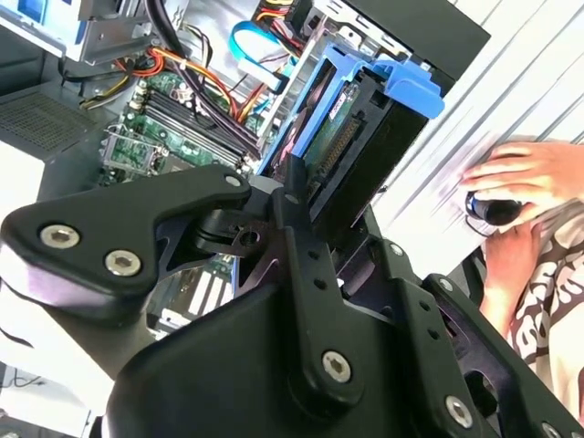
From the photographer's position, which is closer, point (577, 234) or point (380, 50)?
point (380, 50)

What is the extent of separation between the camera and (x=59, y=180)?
377 millimetres

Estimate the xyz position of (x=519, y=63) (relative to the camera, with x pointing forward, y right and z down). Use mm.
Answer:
(411, 263, -177)

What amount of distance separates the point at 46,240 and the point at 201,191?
0.042m

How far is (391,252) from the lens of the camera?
12.2 centimetres

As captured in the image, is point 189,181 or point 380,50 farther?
point 380,50

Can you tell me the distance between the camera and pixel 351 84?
0.446 feet

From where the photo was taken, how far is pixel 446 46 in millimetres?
248

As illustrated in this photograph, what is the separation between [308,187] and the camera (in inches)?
5.26

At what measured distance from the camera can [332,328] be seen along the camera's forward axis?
0.237 feet

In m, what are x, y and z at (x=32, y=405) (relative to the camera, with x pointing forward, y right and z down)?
(2.124, -1.537, 1.122)

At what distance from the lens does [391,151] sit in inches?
4.80

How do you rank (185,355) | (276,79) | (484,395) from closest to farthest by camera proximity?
(185,355), (484,395), (276,79)

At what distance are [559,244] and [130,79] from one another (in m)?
0.720

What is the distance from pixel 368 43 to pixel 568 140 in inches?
13.62

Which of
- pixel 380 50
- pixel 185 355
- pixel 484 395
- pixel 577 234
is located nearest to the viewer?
pixel 185 355

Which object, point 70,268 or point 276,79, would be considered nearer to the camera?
point 70,268

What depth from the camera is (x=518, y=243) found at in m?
0.609

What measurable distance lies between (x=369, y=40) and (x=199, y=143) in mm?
261

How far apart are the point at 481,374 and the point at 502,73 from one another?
0.425m

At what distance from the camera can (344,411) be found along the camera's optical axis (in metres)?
0.061

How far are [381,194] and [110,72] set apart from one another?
0.371m

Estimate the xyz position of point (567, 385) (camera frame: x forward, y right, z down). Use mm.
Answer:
(527, 407, 249)
